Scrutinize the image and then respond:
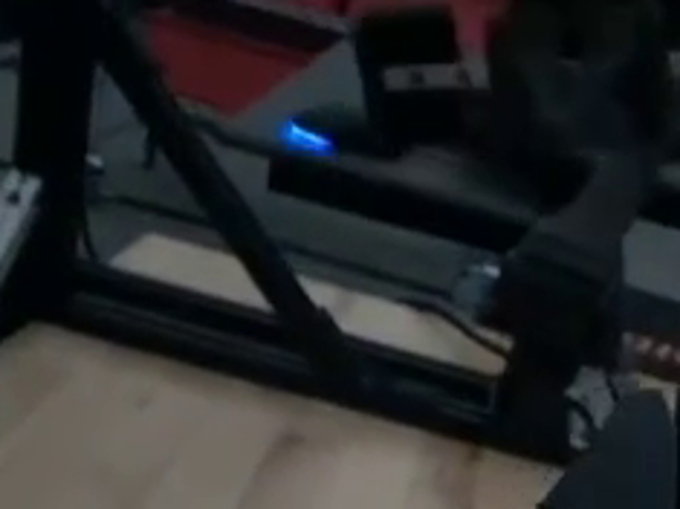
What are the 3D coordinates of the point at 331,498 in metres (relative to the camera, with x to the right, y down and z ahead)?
(-0.003, 0.152, 0.595)

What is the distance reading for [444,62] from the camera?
40.2cm

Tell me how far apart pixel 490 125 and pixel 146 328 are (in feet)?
1.31

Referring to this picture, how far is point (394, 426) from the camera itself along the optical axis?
2.233 ft

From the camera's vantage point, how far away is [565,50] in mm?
367

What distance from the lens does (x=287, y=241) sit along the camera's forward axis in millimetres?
1035

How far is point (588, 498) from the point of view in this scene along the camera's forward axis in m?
0.07

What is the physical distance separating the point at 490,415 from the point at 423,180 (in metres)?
0.37

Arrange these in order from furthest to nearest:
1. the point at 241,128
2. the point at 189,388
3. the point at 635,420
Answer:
the point at 241,128, the point at 189,388, the point at 635,420

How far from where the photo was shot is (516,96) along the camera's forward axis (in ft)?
1.20

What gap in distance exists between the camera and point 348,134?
102.3cm

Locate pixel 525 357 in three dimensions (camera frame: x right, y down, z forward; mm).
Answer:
(135, 75, 673)

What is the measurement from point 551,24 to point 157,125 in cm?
35.5

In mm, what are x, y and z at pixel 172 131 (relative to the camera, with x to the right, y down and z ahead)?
(-105, -81, 661)

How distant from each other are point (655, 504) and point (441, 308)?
78.4 cm

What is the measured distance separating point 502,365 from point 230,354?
21.2 cm

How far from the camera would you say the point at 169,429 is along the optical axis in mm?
638

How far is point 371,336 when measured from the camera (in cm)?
78.0

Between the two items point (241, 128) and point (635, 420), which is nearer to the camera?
point (635, 420)

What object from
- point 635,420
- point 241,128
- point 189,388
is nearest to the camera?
point 635,420

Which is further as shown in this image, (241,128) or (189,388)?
(241,128)

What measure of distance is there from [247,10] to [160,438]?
2.21 m
